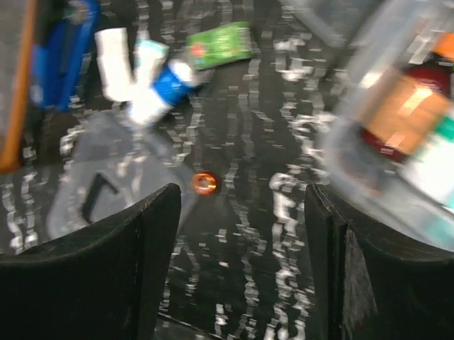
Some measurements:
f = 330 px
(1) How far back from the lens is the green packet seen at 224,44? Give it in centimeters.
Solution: Roughly 31.9 centimeters.
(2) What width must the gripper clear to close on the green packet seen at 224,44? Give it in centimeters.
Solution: The green packet seen at 224,44: about 3.6 centimeters.
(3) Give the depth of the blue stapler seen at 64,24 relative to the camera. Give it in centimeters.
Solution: It's roughly 38.6 centimeters from the lens.
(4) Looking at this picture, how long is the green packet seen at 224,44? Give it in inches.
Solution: It measures roughly 2.6 inches.
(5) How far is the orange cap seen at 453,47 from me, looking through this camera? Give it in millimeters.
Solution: 232 millimeters.
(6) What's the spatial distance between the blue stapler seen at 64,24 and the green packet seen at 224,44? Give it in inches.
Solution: About 8.4 inches.
